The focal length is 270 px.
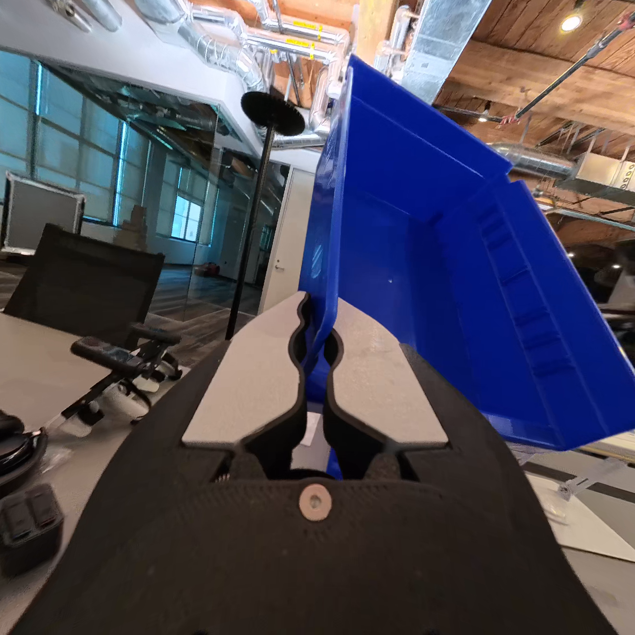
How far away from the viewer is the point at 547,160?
2827 mm

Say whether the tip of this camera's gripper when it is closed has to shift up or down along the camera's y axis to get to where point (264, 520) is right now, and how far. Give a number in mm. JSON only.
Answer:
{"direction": "down", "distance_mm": 46}

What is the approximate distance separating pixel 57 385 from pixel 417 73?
2732mm

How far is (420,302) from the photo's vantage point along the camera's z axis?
266mm

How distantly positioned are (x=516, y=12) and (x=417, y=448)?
365.0 centimetres

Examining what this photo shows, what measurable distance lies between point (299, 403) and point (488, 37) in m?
3.844

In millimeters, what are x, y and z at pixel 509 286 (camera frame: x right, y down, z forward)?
(175, -29, 243)

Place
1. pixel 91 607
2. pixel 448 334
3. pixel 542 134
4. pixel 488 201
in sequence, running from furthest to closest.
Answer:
pixel 542 134 → pixel 488 201 → pixel 448 334 → pixel 91 607

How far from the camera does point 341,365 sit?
8.4cm

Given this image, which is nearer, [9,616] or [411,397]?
[411,397]

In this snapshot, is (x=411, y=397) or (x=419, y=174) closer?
(x=411, y=397)

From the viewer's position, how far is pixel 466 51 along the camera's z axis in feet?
8.195

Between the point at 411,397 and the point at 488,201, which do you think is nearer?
the point at 411,397

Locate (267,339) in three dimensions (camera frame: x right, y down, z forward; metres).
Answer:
(-0.018, 0.008, 0.095)

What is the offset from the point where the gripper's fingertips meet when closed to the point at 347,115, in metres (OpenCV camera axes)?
(0.021, -0.128, 0.039)

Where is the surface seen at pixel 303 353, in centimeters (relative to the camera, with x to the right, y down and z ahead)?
(-0.6, 1.4, 10.6)

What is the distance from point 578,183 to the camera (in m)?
2.885

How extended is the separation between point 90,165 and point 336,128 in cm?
666.4

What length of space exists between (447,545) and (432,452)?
0.062 feet

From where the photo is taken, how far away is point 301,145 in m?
3.527

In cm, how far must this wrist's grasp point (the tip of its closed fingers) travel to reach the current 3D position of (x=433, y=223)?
27.4

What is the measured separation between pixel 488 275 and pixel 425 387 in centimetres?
24.1

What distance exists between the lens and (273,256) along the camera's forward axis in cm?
424.6

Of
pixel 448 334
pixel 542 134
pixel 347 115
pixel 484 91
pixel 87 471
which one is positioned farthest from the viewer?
pixel 542 134

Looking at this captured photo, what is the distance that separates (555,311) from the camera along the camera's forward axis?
205mm

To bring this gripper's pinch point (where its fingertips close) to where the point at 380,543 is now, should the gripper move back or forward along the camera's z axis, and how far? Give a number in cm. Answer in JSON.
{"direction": "back", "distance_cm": 9.9}

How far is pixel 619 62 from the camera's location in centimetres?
233.5
